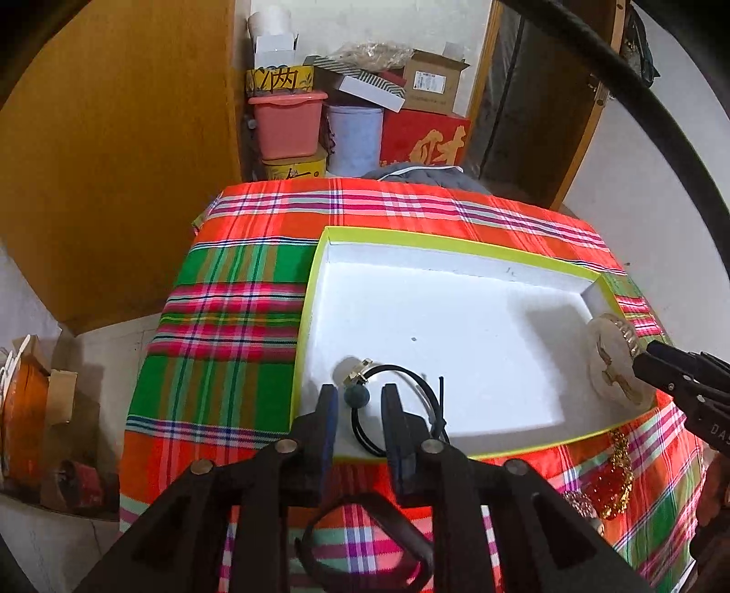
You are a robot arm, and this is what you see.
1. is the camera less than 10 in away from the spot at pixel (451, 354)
Yes.
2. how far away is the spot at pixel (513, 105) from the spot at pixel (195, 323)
It comes to 77.5 in.
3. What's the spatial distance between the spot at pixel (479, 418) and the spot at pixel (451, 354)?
That's roughly 1.8 in.
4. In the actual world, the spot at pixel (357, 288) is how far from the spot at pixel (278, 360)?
My estimate is 2.9 in.
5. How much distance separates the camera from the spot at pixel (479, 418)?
The spot at pixel (479, 418) sits about 5.9 in away.
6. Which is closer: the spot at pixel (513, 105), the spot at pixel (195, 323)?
the spot at pixel (195, 323)
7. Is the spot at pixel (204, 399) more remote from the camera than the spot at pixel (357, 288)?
No.
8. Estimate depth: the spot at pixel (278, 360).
Roughly 6.4 in.
